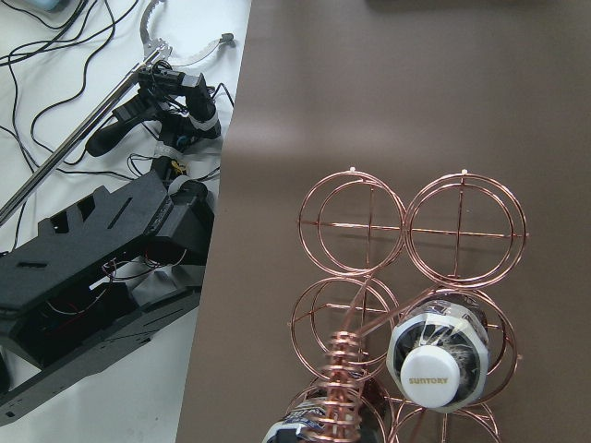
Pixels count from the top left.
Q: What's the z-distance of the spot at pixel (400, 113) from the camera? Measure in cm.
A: 48 cm
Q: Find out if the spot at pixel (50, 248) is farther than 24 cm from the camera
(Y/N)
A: Y
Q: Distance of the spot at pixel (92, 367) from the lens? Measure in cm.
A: 59 cm
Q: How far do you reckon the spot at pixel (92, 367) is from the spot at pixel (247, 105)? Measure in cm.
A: 41 cm
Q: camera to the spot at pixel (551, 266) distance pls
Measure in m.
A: 0.42 m
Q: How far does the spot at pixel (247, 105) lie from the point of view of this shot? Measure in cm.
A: 53 cm
